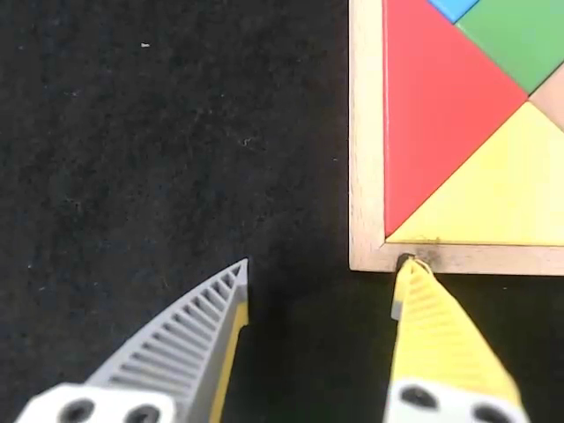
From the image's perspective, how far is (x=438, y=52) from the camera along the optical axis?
0.137 meters

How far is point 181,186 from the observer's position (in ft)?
0.449

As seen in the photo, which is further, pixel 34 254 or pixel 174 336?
pixel 34 254

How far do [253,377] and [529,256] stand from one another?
3.83 inches

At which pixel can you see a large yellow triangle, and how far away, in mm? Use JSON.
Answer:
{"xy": [501, 194], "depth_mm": 132}

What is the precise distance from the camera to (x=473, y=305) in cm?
13.1

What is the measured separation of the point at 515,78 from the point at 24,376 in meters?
0.192

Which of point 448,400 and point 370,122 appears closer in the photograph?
point 448,400

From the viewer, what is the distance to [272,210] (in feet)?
0.445

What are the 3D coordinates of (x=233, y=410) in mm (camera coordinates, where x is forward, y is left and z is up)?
(129, 13, -65)

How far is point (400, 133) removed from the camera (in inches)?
5.28

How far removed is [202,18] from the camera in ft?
0.472

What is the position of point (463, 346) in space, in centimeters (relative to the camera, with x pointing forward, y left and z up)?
(8.7, -4.1, -3.0)

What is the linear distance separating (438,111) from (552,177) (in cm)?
4.3

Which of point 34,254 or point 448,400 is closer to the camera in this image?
point 448,400

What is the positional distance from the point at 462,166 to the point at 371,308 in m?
0.056

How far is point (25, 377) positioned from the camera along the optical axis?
0.430 feet

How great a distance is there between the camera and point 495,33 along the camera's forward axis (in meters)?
0.140

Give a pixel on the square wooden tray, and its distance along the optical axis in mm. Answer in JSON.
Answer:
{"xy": [366, 131], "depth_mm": 135}

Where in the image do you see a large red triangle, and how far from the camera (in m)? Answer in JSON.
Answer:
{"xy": [432, 115], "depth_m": 0.135}
